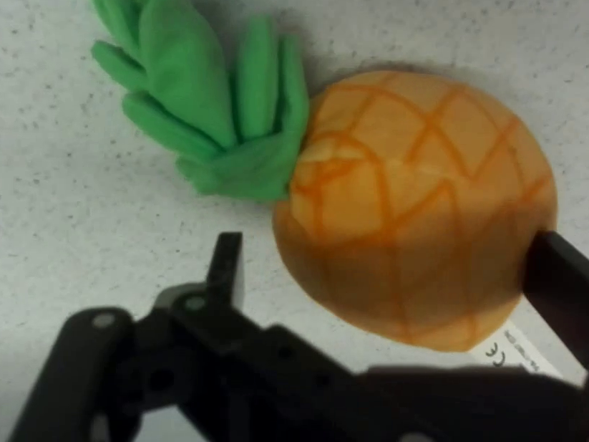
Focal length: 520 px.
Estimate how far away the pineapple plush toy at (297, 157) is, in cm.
15.2
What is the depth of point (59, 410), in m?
0.09
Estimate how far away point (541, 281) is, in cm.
15.1
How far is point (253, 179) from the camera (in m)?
0.15
